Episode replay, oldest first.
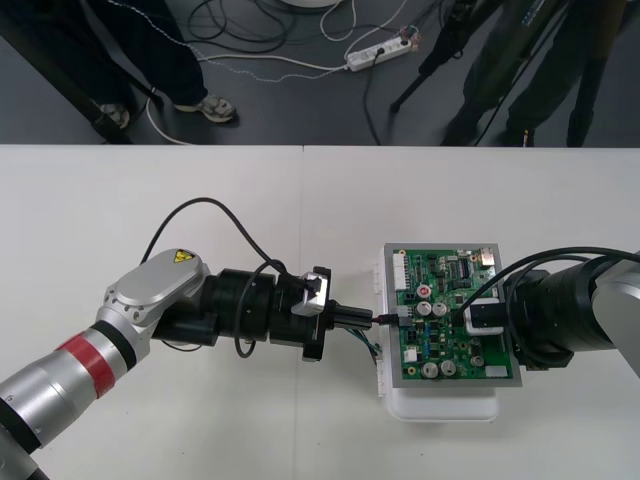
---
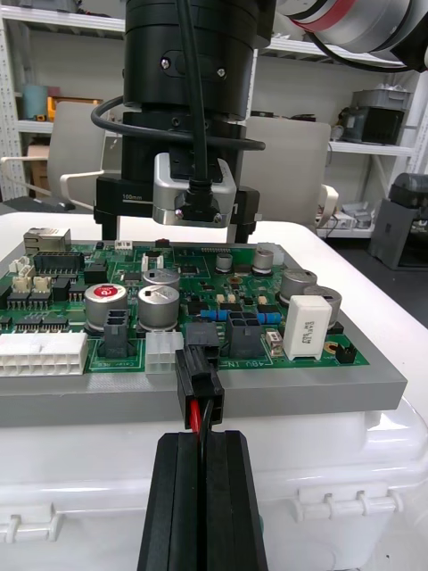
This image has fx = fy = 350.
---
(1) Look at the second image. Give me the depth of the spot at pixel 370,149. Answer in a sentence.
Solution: Measured from the camera, the spot at pixel 370,149 is 2.576 meters away.
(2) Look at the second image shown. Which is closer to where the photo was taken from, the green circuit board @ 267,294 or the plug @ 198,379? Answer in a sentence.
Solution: For the green circuit board @ 267,294 versus the plug @ 198,379, closer to the camera is the plug.
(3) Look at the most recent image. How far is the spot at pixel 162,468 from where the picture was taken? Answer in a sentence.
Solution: The estimated depth of the spot at pixel 162,468 from the camera is 0.090 meters.
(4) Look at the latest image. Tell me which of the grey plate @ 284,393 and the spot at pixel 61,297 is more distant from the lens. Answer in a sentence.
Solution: Given the grey plate @ 284,393 and the spot at pixel 61,297, the farther one from the lens is the spot at pixel 61,297.
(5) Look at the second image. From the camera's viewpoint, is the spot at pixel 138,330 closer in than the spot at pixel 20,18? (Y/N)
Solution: Y
